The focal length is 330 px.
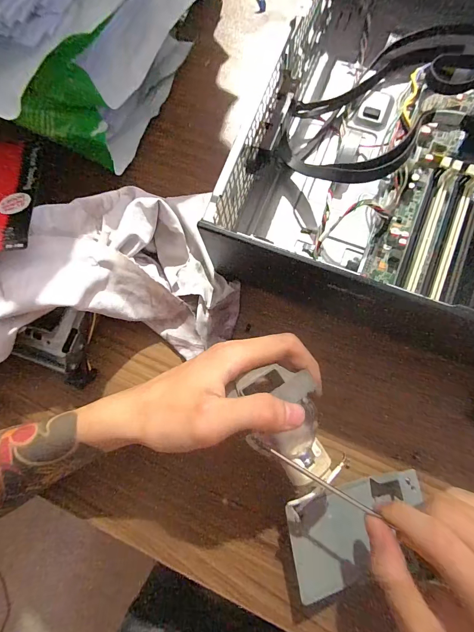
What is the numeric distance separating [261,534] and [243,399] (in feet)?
0.508

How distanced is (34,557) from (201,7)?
1.409 m

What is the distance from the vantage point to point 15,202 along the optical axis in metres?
0.255

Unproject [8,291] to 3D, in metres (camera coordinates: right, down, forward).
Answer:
(-0.164, -0.018, 0.235)

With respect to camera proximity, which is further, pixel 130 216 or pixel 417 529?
pixel 130 216

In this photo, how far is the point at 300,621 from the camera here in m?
0.252

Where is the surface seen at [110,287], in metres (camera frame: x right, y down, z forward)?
(-0.098, -0.022, 0.254)

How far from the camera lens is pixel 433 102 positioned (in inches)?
12.13

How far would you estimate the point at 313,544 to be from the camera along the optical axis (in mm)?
234

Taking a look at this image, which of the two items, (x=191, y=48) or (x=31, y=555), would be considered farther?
(x=31, y=555)

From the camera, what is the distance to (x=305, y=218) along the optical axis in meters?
0.303

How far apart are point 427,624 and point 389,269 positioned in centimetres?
23.4

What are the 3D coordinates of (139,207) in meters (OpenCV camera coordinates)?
(-0.077, -0.086, 0.259)

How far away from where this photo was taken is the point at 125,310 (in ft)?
0.867

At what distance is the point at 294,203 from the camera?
0.307 meters

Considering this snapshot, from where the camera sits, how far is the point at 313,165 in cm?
30.9

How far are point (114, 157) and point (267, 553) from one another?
14.24 inches

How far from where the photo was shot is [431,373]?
0.266m

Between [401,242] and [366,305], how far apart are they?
6.2cm

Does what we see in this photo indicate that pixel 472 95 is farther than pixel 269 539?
Yes

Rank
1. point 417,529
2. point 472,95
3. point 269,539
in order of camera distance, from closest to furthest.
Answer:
point 417,529 → point 269,539 → point 472,95

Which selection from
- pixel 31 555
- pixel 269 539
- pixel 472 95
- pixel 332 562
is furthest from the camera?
pixel 31 555

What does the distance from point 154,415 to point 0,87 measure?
0.231 m
